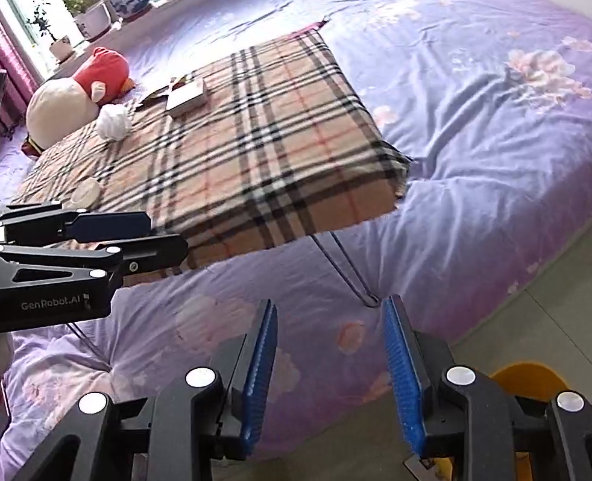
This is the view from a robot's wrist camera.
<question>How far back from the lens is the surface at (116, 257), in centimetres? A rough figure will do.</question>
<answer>Approx. 15 cm</answer>
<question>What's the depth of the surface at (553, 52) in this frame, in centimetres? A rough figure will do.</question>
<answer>Approx. 65 cm</answer>
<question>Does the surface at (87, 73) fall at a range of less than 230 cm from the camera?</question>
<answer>Yep</answer>
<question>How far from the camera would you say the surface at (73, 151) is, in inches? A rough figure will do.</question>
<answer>Approx. 20 in</answer>
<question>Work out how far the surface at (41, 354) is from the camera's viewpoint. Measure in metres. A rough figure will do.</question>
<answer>Approx. 0.58 m</answer>
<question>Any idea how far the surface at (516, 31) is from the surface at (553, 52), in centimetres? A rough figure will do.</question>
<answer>Approx. 14 cm</answer>
